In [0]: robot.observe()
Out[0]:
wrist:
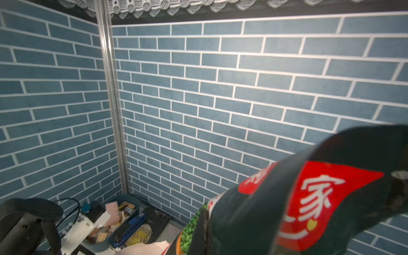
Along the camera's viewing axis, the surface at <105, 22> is 22in out.
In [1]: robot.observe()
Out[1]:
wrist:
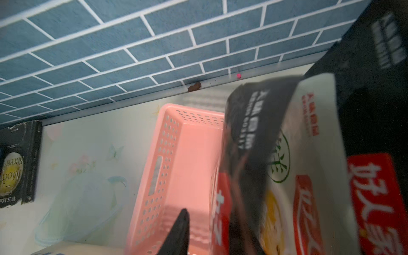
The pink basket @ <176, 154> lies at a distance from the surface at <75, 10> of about 11in.
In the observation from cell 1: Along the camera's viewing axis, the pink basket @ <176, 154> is 13in out.
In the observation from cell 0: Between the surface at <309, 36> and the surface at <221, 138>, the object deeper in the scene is the surface at <221, 138>.
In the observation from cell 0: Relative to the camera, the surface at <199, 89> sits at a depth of 20in.
